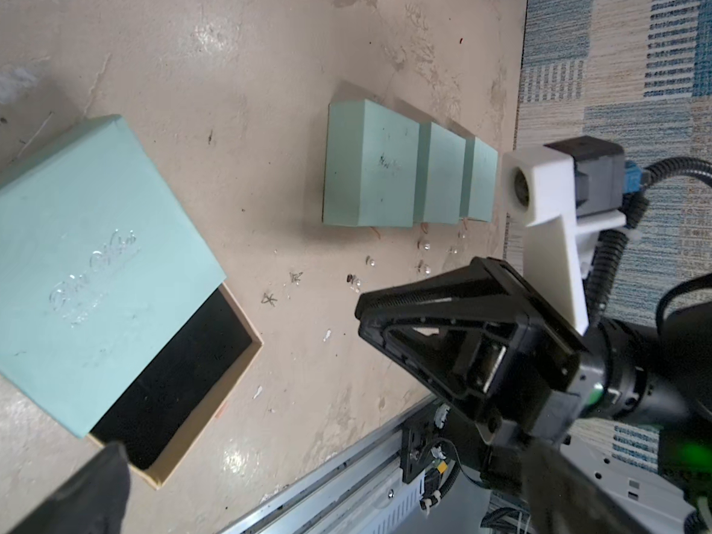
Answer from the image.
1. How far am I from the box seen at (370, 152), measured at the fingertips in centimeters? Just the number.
23.6
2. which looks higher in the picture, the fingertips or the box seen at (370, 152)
the box seen at (370, 152)
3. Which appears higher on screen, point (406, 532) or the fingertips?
the fingertips
